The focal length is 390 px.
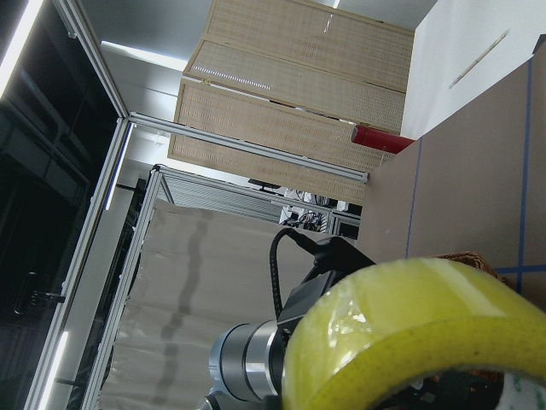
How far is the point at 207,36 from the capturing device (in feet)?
6.974

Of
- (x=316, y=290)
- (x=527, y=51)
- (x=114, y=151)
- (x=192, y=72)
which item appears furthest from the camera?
(x=192, y=72)

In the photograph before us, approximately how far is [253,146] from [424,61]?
0.721 m

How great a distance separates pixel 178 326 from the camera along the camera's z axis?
6.188 ft

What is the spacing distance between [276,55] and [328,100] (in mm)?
391

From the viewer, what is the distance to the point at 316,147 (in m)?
1.947

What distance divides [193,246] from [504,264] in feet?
5.038

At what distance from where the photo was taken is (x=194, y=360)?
6.077 ft

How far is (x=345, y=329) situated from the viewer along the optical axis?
0.144 meters

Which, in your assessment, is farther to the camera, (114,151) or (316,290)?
(114,151)

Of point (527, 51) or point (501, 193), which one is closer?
point (501, 193)

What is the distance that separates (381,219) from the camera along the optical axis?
4.188ft

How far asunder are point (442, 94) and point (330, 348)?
131.2 cm

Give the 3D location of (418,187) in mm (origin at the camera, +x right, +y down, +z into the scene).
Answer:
(393, -44, 1067)

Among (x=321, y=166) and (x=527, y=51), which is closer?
(x=527, y=51)

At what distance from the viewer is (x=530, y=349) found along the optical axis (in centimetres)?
12.6

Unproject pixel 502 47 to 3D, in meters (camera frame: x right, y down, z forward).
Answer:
(0.591, -0.402, 1.009)

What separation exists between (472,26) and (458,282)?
1298 mm

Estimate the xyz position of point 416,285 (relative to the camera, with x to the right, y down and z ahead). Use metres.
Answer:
(0.054, 0.031, 0.148)

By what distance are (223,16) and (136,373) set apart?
1.894 metres

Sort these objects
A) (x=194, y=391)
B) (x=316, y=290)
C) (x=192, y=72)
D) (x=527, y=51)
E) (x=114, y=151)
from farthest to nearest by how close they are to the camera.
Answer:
(x=192, y=72)
(x=194, y=391)
(x=114, y=151)
(x=527, y=51)
(x=316, y=290)

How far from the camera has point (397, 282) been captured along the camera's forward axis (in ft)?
0.502

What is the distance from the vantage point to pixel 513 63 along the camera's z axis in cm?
94.9
